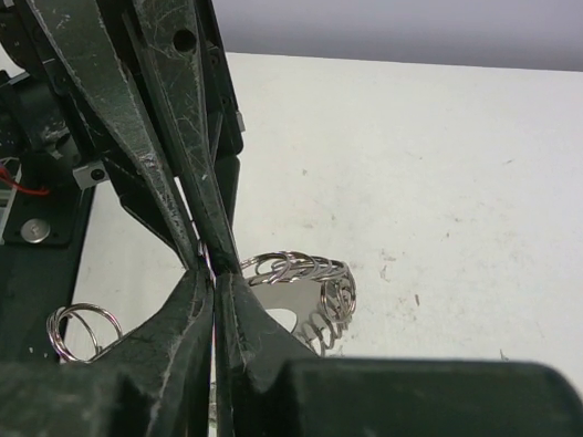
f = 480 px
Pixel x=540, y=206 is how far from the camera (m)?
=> 0.623 m
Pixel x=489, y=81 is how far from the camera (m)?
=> 0.763 m
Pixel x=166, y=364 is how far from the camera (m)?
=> 0.076 m
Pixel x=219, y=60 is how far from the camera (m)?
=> 0.193 m
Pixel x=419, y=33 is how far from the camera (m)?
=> 0.777 m
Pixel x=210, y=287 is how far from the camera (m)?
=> 0.136 m
